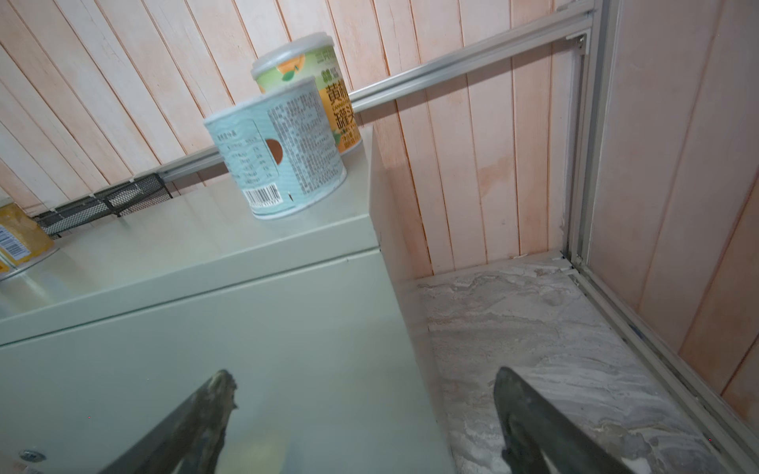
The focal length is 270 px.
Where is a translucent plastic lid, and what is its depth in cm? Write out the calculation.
Position in the image: (317, 40)
Opposite edges: (251, 69), (329, 36)
Span in pixels = √((329 − 251)² + (69 − 36)²) = 85 px
Real span ≈ 6.8 cm
Depth = focal length × real span ÷ span in pixels = 270 × 6.8 ÷ 85 = 21.6 cm
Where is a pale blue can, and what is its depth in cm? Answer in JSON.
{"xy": [272, 137], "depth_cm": 14.9}
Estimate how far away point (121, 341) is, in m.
0.200
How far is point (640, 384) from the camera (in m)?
0.326
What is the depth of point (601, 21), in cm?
35.0
